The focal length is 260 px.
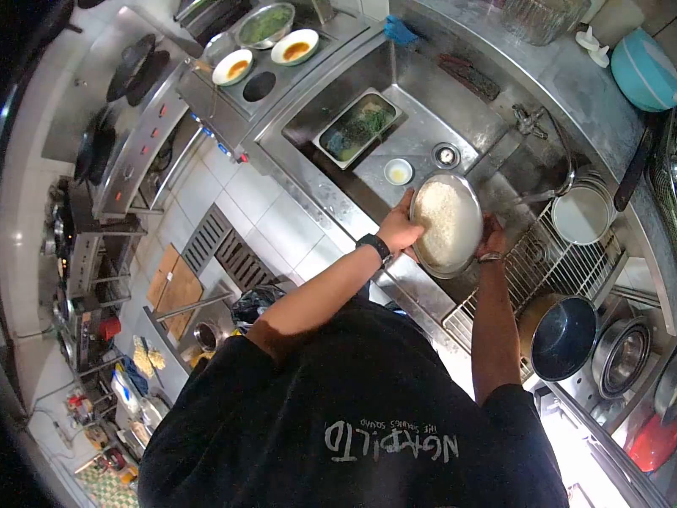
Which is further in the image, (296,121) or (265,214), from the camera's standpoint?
(265,214)

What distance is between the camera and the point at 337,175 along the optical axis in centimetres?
94.3

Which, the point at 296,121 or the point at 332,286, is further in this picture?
the point at 296,121

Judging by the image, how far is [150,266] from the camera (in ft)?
5.75

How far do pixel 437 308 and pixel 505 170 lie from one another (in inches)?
22.93

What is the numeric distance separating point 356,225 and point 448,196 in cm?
24.7

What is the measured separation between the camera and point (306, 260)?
1538 mm

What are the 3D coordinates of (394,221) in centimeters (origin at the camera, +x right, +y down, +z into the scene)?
(9.6, -5.6, 43.5)

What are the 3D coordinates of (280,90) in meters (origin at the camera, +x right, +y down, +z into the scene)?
(-0.195, -0.500, 0.676)

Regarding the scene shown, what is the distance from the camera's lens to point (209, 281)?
164.8cm

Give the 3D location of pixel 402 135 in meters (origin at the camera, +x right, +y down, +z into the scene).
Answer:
(0.229, -0.446, 0.888)

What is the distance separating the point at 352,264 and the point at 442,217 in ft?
0.91

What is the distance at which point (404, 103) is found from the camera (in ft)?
2.92

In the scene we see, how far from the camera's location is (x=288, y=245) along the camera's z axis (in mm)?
1524

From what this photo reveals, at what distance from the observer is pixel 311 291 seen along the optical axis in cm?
39.9

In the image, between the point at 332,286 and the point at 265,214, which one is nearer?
the point at 332,286

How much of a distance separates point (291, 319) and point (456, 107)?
820 millimetres

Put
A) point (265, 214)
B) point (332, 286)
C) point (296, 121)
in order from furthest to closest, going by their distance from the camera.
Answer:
point (265, 214), point (296, 121), point (332, 286)

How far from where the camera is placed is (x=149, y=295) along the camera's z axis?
176.9 cm

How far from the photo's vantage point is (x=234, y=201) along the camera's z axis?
5.145 feet

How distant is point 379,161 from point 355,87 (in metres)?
0.29

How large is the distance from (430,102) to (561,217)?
625mm

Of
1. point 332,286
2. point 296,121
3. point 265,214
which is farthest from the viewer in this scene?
point 265,214
